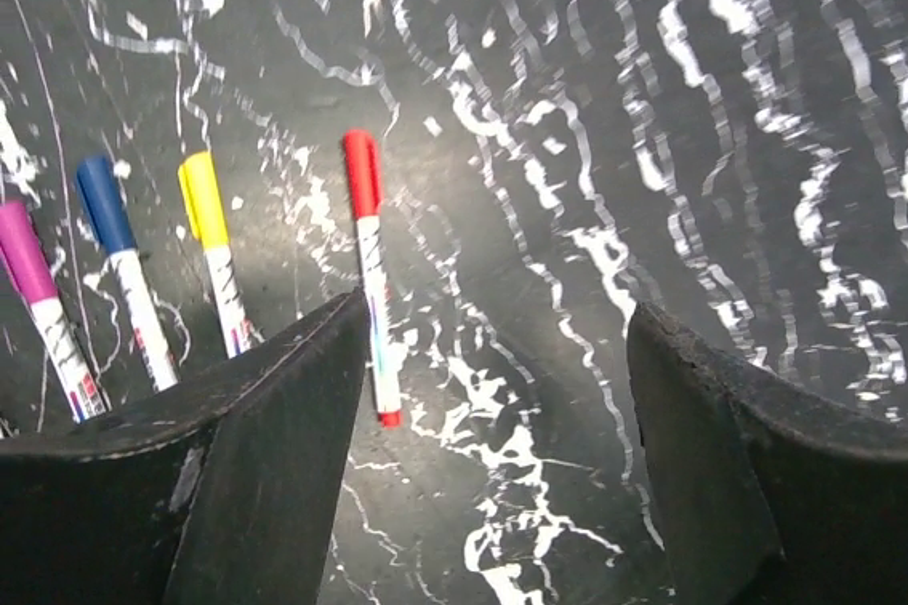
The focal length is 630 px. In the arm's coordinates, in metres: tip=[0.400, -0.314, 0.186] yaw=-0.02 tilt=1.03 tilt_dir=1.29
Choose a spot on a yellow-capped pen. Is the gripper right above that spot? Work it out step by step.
Yellow-capped pen: at (197, 176)
Spot straight below the gripper: (362, 301)
Offset right in the picture ~ -0.075 m
Offset up in the picture ~ 0.055 m
Picture right, in the arm's axes = (cos(yaw), sin(yaw)) = (cos(-0.02), sin(-0.02)) = (1.000, -0.020)
Picture up, in the arm's axes = (-sin(yaw), cos(yaw)) = (0.020, 1.000)
Move = offset right * picture right + offset up * picture up = -0.075 * (1.000, -0.020) + 0.055 * (0.020, 1.000) = (-0.074, 0.057) m
Target = tip + move = (0.400, -0.314) + (-0.074, 0.057) = (0.326, -0.257) m
Length of the move = sqrt((-0.074)**2 + 0.057**2) = 0.093 m
Lined up (within 0.02 m)? 0.093 >= 0.02, so no
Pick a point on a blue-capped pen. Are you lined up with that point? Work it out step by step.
Blue-capped pen: at (98, 186)
Spot straight below the gripper: (362, 301)
Offset right in the picture ~ -0.113 m
Offset up in the picture ~ 0.048 m
Picture right, in the arm's axes = (cos(yaw), sin(yaw)) = (cos(-0.02), sin(-0.02)) = (1.000, -0.020)
Picture up, in the arm's axes = (-sin(yaw), cos(yaw)) = (0.020, 1.000)
Move = offset right * picture right + offset up * picture up = -0.113 * (1.000, -0.020) + 0.048 * (0.020, 1.000) = (-0.112, 0.050) m
Target = tip + move = (0.400, -0.314) + (-0.112, 0.050) = (0.288, -0.264) m
Length of the move = sqrt((-0.112)**2 + 0.050**2) = 0.123 m
Lined up (within 0.02 m)? 0.123 >= 0.02, so no
